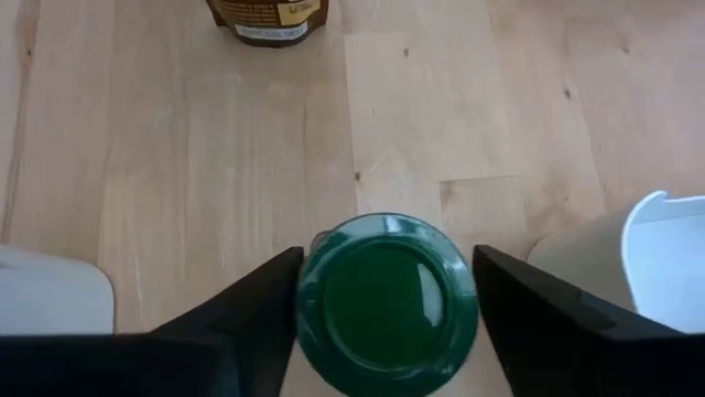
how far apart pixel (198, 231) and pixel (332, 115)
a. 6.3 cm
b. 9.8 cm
b
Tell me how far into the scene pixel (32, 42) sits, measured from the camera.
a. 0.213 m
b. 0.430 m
a
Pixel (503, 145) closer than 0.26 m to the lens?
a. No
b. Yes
b
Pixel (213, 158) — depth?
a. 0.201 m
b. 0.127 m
a
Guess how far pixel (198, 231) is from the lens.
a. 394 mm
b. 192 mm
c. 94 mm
b
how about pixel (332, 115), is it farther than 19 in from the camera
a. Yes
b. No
b
